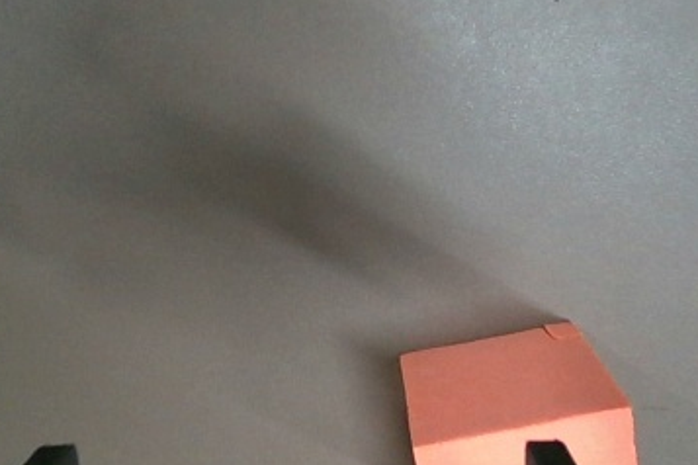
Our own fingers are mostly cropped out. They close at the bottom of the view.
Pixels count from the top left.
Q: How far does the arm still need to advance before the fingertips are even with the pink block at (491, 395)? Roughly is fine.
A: 6 cm
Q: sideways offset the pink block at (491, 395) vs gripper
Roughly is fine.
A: 5 cm to the right
